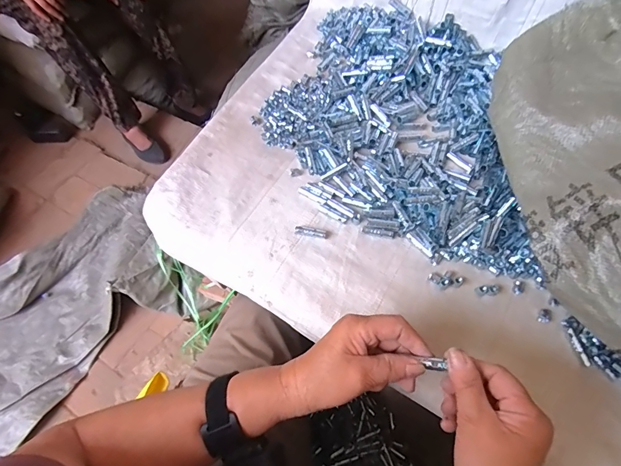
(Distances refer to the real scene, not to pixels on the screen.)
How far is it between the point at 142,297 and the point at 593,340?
0.83 m

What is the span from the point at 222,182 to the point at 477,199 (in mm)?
351

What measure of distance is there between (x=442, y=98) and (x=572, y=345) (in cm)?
37.7

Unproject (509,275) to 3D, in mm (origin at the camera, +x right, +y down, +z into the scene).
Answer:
(243, 52, 458)

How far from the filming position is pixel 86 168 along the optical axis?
3.939 feet

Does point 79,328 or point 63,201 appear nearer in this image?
point 79,328

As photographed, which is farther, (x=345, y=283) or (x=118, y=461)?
(x=345, y=283)

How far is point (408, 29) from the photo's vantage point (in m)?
0.59

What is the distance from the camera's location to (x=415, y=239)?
1.589 ft

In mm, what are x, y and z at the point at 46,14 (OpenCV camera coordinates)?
(-640, -528, 909)

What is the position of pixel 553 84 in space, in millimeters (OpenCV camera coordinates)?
(297, -182, 460)

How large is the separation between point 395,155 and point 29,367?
3.055 feet

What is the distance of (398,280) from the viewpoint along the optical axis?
468mm

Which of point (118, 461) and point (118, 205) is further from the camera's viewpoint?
point (118, 205)

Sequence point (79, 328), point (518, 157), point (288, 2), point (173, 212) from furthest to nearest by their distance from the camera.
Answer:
point (288, 2) → point (79, 328) → point (173, 212) → point (518, 157)

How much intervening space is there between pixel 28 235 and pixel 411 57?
1154 millimetres

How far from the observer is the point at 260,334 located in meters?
0.55

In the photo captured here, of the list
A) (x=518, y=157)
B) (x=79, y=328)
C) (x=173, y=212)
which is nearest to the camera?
(x=518, y=157)

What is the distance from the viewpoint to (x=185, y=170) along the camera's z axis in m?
0.55

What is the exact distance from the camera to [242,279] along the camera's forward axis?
484 mm

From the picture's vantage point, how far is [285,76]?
61.7 centimetres

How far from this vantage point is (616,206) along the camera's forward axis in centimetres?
36.2

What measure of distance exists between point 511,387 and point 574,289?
6.11 inches
